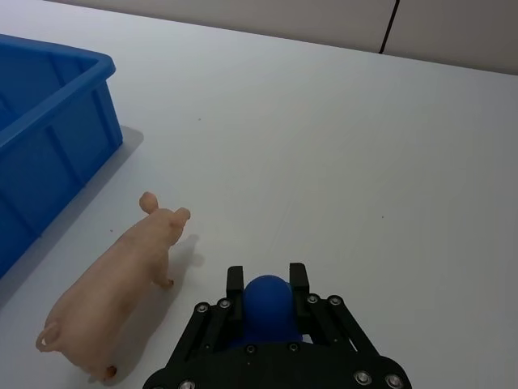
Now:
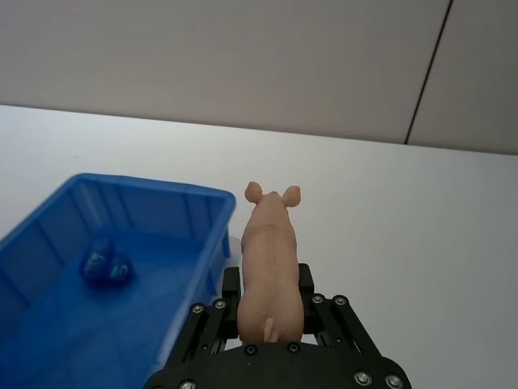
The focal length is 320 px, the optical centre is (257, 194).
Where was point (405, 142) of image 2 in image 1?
[380, 51]
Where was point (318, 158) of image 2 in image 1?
[268, 59]
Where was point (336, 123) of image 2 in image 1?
[299, 23]
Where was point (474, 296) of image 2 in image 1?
[410, 216]
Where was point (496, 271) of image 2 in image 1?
[446, 193]
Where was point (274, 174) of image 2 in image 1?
[209, 71]
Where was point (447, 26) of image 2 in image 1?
out of view
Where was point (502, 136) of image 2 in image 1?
[497, 50]
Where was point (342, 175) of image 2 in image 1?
[291, 78]
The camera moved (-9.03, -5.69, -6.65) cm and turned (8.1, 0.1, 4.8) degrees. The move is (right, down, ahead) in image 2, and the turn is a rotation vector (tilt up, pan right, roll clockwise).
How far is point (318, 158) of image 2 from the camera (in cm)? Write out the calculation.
Match in image 1: (268, 59)
Lens distortion: small
Corrected for the turn = (268, 59) rotated by (-8.1, -0.1, -4.8) degrees = (258, 109)
Shift in x = 258 − 318 = -60 px
Pixels from centre = 258 − 257 = 1 px
Depth = (focal length × move right − pixels from centre × move ahead) / shift = (320 × (-9.03) − 1 × (-6.65)) / (-60) = (-2889.6 − (-6.65)) / (-60) = -2882.95 / (-60) = 48.0 cm
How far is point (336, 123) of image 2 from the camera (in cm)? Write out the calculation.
Match in image 1: (299, 23)
Lens distortion: small
Corrected for the turn = (299, 23) rotated by (-8.1, -0.1, -4.8) degrees = (284, 75)
Shift in x = 284 − 336 = -52 px
Pixels from centre = 284 − 257 = 27 px
Depth = (focal length × move right − pixels from centre × move ahead) / shift = (320 × (-9.03) − 27 × (-6.65)) / (-52) = (-2889.6 − (-179.55)) / (-52) = -2710.05 / (-52) = 52.1 cm
